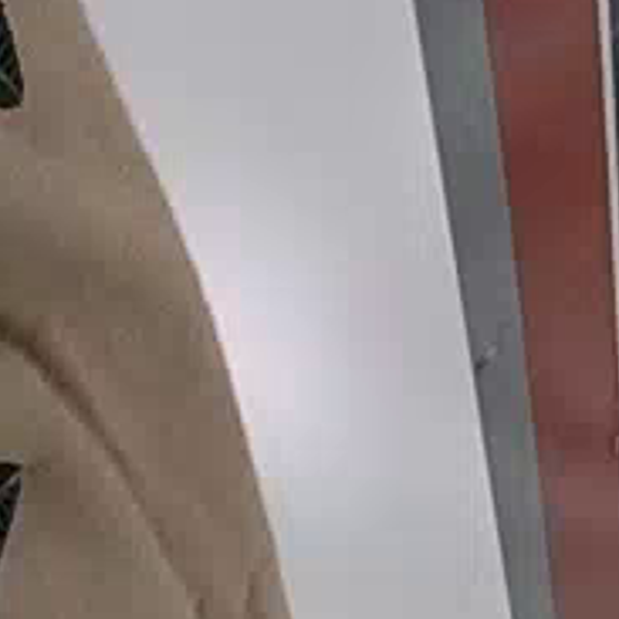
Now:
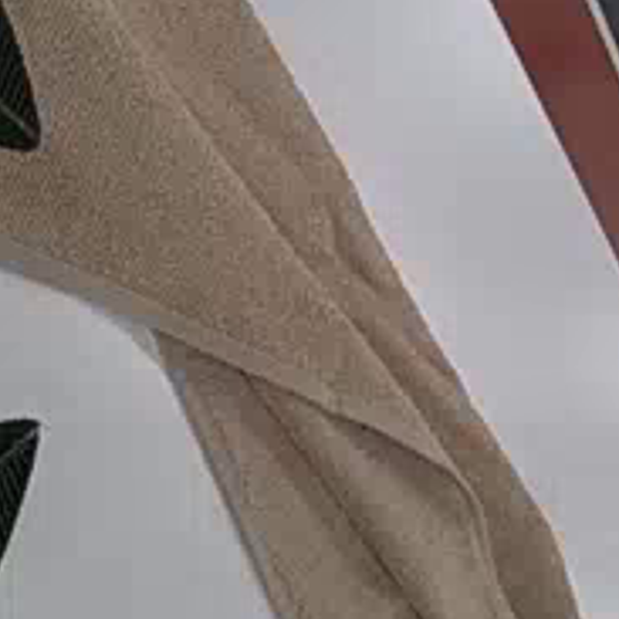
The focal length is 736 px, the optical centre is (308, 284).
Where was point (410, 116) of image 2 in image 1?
[356, 458]
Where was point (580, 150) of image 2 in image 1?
[551, 301]
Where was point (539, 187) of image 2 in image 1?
[451, 506]
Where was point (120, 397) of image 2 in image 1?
out of view
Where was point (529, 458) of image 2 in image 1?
out of view
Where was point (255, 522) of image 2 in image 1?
out of view
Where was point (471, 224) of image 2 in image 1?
[377, 547]
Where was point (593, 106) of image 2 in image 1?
[579, 263]
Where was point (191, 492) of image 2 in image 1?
out of view
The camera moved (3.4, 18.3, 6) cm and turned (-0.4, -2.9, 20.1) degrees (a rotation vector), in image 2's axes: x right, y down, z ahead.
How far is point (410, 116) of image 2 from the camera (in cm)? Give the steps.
In image 1: (356, 458)
Lens distortion: small
With the camera's turn undone = (356, 458) rotated by (0.4, 2.9, -20.1) degrees = (449, 420)
Shift in y = 420 - 116 = 304 px
Pixels from centre = 420 - 284 = 136 px
Depth = (focal length * move down - pixels from centre * move ahead) / shift = (736 * 18.3 - 136 * 6) / 304 = (13468.8 - 816) / 304 = 12652.8 / 304 = 41.6 cm
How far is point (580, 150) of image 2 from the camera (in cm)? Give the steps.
In image 1: (551, 301)
Lens distortion: small
With the camera's turn undone = (551, 301) rotated by (0.4, 2.9, -20.1) degrees = (582, 204)
Shift in y = 204 - 150 = 54 px
Pixels from centre = 204 - 284 = -80 px
Depth = (focal length * move down - pixels from centre * move ahead) / shift = (736 * 18.3 - (-80) * 6) / 54 = (13468.8 - (-480)) / 54 = 13948.8 / 54 = 258.3 cm
